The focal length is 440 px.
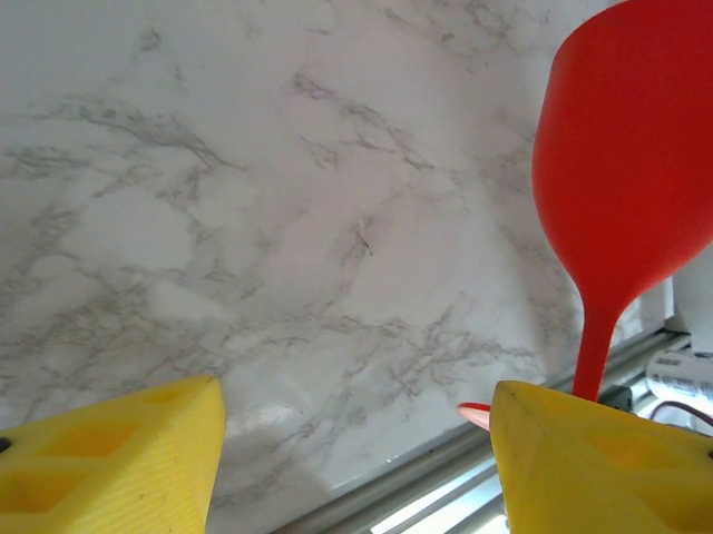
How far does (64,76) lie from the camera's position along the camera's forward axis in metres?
0.200

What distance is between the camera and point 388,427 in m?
0.310

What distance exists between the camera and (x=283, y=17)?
0.262 metres

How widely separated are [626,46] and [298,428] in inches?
9.98

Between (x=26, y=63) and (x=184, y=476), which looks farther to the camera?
(x=26, y=63)

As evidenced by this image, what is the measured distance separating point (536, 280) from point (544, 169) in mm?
270

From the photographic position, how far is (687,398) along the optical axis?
20.24 inches

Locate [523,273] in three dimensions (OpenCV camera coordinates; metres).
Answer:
(0.155, 0.007, 0.401)

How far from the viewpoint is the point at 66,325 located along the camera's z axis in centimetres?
20.1

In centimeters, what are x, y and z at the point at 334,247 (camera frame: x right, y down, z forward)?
(-1.3, -1.1, 28.4)

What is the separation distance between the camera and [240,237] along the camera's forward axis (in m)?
0.248

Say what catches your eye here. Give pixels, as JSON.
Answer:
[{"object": "red glass", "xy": [624, 167]}]

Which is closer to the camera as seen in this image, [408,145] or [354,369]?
[354,369]

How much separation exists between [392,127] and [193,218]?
157 mm

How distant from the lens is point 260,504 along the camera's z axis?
25.6 centimetres

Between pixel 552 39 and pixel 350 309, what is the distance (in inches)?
13.76

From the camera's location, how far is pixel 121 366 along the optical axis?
21.4 cm

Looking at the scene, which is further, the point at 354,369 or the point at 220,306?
the point at 354,369
